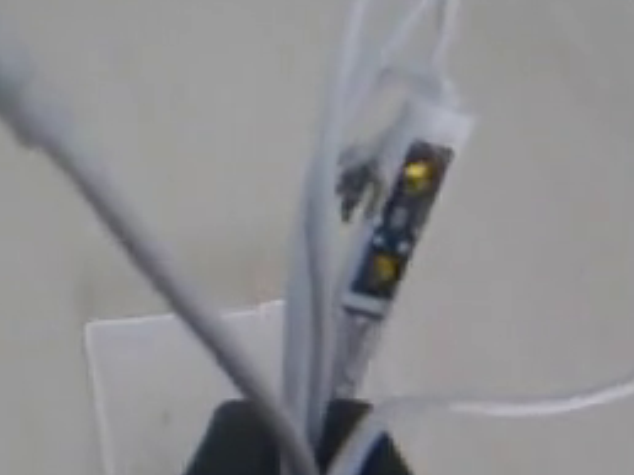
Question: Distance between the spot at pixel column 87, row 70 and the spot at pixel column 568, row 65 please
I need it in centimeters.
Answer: 22.1 cm.

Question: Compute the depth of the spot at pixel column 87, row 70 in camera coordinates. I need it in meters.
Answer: 0.528 m.

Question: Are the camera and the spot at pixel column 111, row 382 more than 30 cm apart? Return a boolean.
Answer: True

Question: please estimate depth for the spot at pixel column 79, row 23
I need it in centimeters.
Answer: 54.2 cm.

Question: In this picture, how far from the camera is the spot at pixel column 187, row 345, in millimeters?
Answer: 453 mm.

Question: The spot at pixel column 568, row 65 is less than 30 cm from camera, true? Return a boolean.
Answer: False

